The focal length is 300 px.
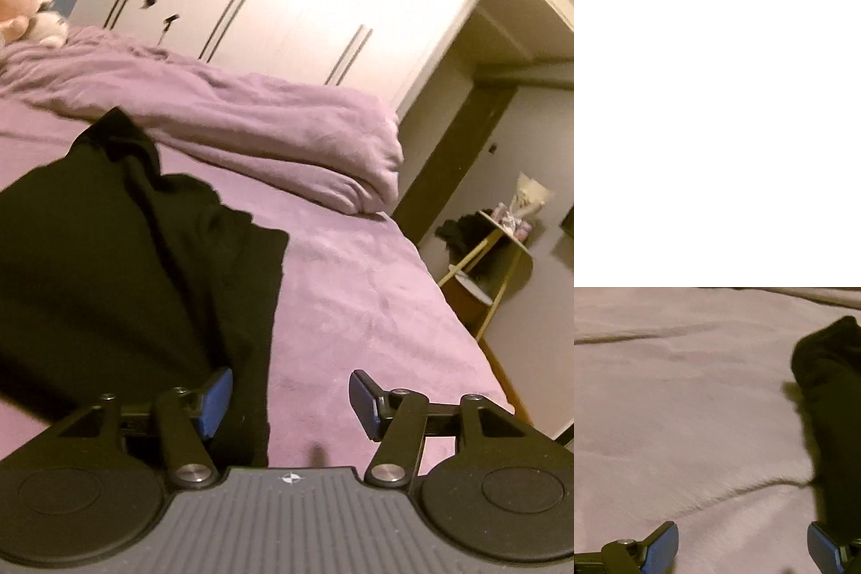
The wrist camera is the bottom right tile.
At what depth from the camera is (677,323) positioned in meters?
0.369

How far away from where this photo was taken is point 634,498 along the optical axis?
201mm

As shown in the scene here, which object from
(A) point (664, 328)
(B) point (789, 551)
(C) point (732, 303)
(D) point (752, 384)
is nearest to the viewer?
(B) point (789, 551)

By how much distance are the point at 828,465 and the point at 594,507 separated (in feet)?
0.550

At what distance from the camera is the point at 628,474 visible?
214mm

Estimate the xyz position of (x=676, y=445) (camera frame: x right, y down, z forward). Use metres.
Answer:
(-0.032, 0.012, 0.238)

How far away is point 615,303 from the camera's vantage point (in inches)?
15.96

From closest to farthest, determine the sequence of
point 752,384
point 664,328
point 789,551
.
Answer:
point 789,551 < point 752,384 < point 664,328

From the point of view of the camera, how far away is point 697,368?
1.012ft

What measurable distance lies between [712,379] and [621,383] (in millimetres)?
89

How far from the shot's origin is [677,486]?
0.693 feet

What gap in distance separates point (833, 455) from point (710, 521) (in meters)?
0.099

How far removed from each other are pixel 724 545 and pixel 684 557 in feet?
0.088

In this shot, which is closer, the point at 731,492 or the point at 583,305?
the point at 731,492

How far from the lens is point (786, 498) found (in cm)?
21.1

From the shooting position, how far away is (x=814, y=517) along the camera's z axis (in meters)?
0.202

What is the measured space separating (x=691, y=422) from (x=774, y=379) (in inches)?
4.11

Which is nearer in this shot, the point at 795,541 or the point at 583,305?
the point at 795,541

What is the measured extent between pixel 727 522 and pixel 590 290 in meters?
0.446

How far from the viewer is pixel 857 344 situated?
10.06 inches

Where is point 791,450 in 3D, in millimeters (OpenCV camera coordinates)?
(60, 16, 243)

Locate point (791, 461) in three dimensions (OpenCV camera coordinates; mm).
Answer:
(58, 24, 234)

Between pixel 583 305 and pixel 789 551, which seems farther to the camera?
pixel 583 305
